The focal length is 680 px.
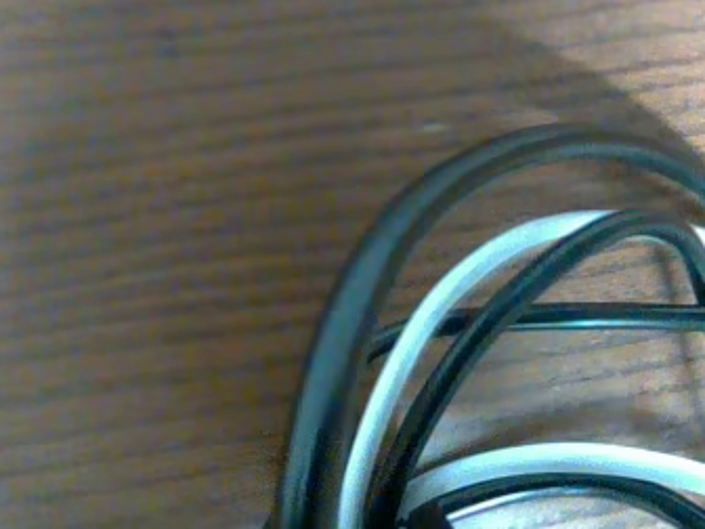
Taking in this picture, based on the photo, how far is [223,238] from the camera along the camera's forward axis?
9.7 cm

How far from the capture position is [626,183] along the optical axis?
10.2 cm

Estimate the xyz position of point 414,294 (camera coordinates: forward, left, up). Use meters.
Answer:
(0.100, -0.009, -0.005)

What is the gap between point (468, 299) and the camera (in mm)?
101

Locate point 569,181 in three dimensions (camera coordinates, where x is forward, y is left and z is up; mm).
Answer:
(101, -32, 12)

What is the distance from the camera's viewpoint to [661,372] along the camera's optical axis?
0.11 meters

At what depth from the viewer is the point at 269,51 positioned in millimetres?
95

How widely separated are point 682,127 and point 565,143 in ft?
0.06

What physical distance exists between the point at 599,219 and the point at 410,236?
0.093 feet

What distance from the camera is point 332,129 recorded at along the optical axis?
9.7 centimetres

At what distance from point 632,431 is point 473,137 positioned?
0.05 meters

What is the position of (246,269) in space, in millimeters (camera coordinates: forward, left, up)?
(97, 15, -1)

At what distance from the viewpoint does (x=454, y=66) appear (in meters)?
0.10

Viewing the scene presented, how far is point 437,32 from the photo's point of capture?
97 mm

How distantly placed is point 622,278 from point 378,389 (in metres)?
0.04

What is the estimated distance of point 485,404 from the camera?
10.3cm

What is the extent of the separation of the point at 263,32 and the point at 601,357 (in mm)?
69

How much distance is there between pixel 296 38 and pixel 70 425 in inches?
2.49
